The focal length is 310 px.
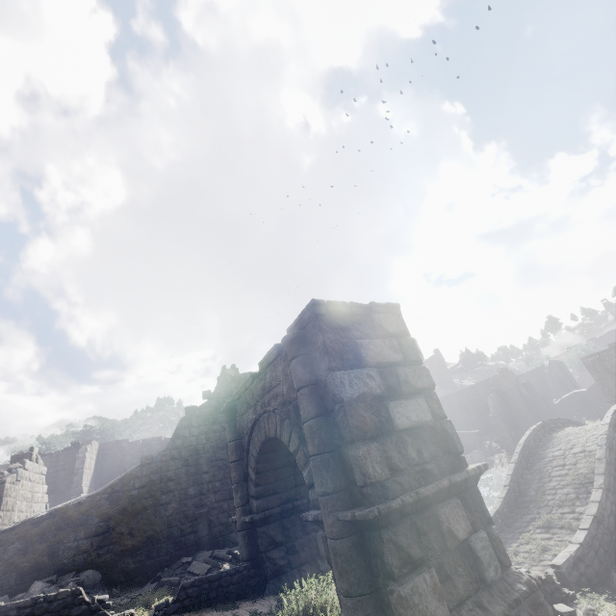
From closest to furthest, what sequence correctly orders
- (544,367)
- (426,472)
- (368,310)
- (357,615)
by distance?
(357,615), (426,472), (368,310), (544,367)

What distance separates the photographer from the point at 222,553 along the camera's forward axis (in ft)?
37.2

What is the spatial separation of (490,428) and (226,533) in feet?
144

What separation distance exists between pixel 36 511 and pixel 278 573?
14.1 meters

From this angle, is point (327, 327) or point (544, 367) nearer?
point (327, 327)

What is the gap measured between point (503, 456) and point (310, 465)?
34.5m

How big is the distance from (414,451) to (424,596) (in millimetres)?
1958

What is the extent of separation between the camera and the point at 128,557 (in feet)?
37.7

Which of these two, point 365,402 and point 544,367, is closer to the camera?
point 365,402

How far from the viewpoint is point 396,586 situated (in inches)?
172

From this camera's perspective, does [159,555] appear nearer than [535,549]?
No

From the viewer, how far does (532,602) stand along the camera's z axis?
4926 millimetres

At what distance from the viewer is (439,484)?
17.3 feet

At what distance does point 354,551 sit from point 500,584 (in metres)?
2.46

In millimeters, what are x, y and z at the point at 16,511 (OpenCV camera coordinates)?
(-12193, 8525, 12898)

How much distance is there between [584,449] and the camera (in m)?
13.5

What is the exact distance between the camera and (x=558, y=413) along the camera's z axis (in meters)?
37.5

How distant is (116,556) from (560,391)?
5111cm

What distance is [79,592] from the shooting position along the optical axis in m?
7.25

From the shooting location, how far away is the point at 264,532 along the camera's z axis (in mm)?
8766

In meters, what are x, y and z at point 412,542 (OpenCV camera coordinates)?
(1.62, 3.63, 4.77)

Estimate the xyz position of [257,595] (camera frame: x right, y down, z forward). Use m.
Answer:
(-1.27, 7.25, 7.77)

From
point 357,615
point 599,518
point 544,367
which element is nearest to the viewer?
point 357,615
